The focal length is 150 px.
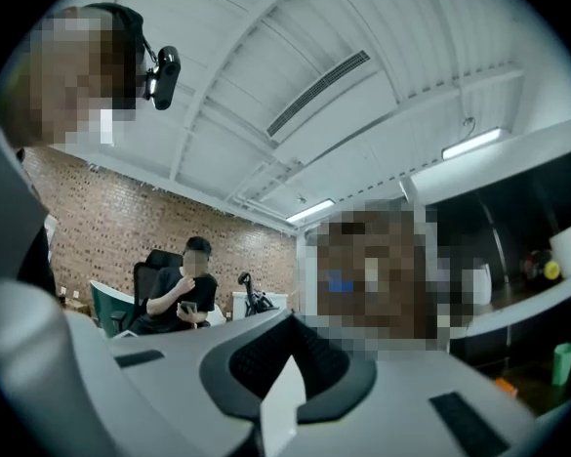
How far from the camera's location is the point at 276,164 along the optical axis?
2.545 m

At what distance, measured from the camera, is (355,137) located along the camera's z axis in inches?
70.31

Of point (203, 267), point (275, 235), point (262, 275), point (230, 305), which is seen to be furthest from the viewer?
point (275, 235)

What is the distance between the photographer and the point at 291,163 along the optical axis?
2535mm

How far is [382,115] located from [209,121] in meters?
2.333

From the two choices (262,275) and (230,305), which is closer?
(230,305)

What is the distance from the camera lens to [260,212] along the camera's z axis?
381.0 cm

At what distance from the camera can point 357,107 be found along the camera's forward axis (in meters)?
1.305

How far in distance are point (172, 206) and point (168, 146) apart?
110.6 cm

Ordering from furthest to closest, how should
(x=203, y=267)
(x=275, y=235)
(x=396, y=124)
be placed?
(x=275, y=235) → (x=396, y=124) → (x=203, y=267)

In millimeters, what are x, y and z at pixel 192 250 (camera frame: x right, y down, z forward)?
(-617, 141, 887)

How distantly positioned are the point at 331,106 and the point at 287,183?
159.4 cm

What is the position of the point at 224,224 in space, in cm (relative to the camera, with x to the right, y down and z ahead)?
(-137.4, -10.4, 316.9)

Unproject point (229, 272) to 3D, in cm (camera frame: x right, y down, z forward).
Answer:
(-116.4, 91.7, 289.5)

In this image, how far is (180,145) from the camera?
75.74 inches

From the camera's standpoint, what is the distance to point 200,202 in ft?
9.592

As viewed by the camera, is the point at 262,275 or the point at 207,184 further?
the point at 262,275

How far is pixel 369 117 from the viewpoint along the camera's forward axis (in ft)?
4.609

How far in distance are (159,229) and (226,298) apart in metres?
1.809

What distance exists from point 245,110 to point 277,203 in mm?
2173

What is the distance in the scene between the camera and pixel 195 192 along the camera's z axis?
2869mm

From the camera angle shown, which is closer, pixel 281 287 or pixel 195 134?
pixel 195 134

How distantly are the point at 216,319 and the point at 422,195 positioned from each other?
263.1cm
